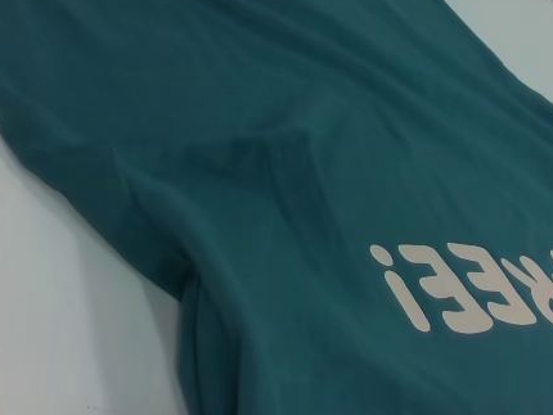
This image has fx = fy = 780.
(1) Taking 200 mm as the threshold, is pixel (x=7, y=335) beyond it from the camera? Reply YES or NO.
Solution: YES
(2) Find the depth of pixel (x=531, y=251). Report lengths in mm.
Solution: Estimated at 466 mm.
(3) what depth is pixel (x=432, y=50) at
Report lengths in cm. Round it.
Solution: Close to 63 cm.
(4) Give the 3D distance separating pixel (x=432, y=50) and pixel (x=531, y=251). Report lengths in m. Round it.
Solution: Around 0.22 m.
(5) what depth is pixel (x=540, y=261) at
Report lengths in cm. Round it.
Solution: I'd say 46 cm.
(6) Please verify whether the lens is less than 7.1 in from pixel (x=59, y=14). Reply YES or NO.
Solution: NO
